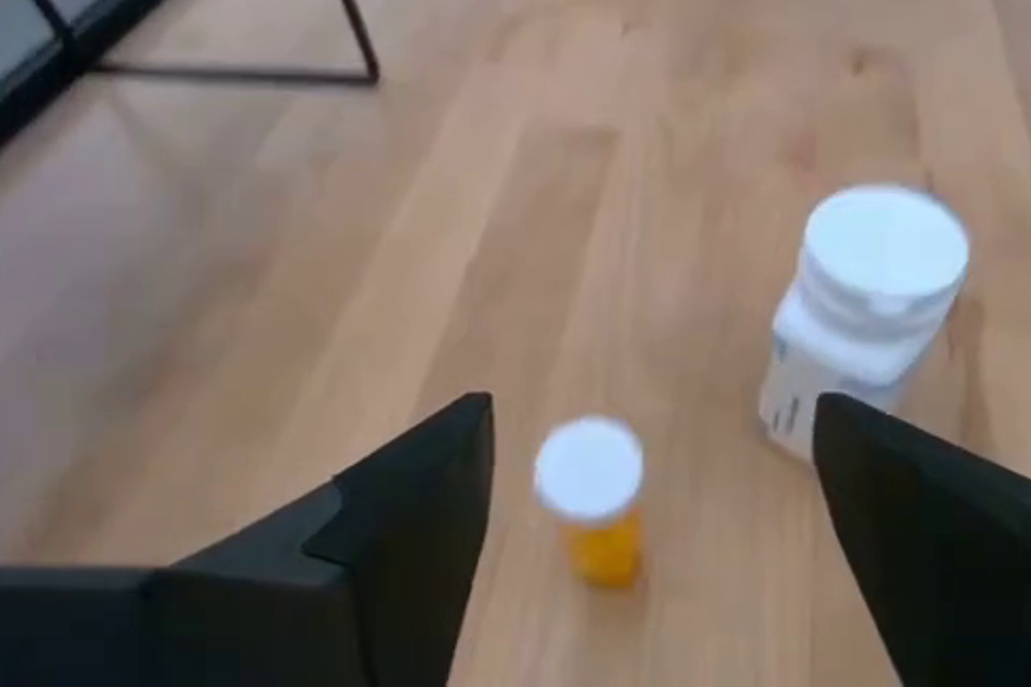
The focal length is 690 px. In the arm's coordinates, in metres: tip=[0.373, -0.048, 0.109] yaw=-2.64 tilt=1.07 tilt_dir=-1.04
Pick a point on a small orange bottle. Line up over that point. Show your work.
Small orange bottle: pixel (592, 496)
Spot straight below the gripper: (645, 643)
Error right in the image ≈ -0.013 m
Error up in the image ≈ 0.018 m
Image right, in the arm's axes = (cos(yaw), sin(yaw)) = (cos(-2.64), sin(-2.64)) = (-0.877, -0.481)
Image up, in the arm's axes = (-sin(yaw), cos(yaw)) = (0.481, -0.877)
Move = error right × image right + error up × image up = -0.013 × (-0.877, -0.481) + 0.018 × (0.481, -0.877) = (0.020, -0.010) m
New position = tip + move = (0.373, -0.048) + (0.020, -0.010) = (0.393, -0.058) m
Length of the move = √(0.020² + (-0.010)²) = 0.022 m
Lined up to begin with (within 0.02 m)? 0.022 ≥ 0.02, so no
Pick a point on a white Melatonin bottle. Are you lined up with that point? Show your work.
White Melatonin bottle: pixel (862, 320)
Spot straight below the gripper: (645, 643)
Error right in the image ≈ 0.056 m
Error up in the image ≈ 0.054 m
Image right, in the arm's axes = (cos(yaw), sin(yaw)) = (cos(-2.64), sin(-2.64)) = (-0.877, -0.481)
Image up, in the arm's axes = (-sin(yaw), cos(yaw)) = (0.481, -0.877)
Move = error right × image right + error up × image up = 0.056 × (-0.877, -0.481) + 0.054 × (0.481, -0.877) = (-0.023, -0.074) m
New position = tip + move = (0.373, -0.048) + (-0.023, -0.074) = (0.350, -0.122) m
Length of the move = √((-0.023)² + (-0.074)²) = 0.077 m
Lined up (within 0.02 m)? 0.077 ≥ 0.02, so no
